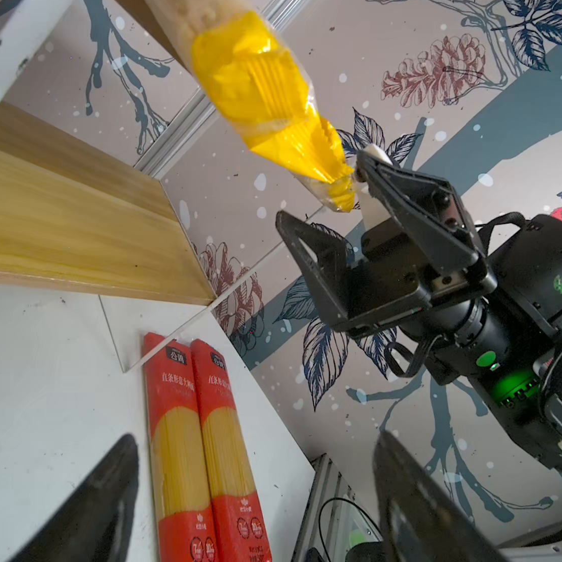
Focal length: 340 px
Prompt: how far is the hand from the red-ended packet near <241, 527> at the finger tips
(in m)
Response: 0.39 m from the fingertips.

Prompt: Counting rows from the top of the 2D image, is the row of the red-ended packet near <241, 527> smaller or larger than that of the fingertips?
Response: The row number is larger for the red-ended packet near <241, 527>.

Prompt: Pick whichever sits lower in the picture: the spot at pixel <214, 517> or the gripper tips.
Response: The spot at pixel <214, 517> is lower in the picture.

